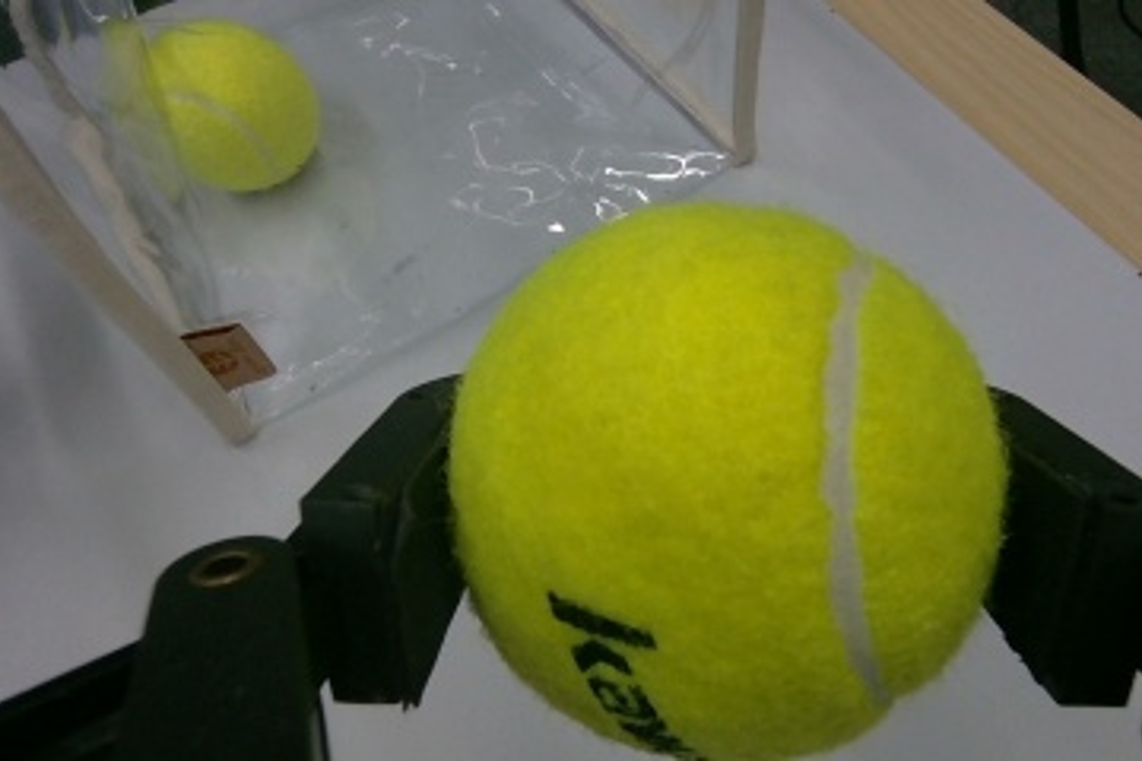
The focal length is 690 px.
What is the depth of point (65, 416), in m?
0.27
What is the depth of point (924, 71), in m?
0.37
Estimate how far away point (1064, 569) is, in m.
0.07
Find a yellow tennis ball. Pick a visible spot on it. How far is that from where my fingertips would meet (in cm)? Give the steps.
Where the fingertips would meet: at (700, 420), depth ~ 11.2 cm
Yellow tennis ball: at (233, 84), depth ~ 26.3 cm
Ahead = object depth - fingertip depth = 26.3 - 11.2 = 15.1 cm
Right of the fingertips ~ -16.8 cm
Down from the fingertips ~ -12.0 cm
Distance = sqrt(ahead**2 + right**2 + down**2) = sqrt(15.1**2 + (-16.8)**2 + (-12.0)**2) = 25.6 cm
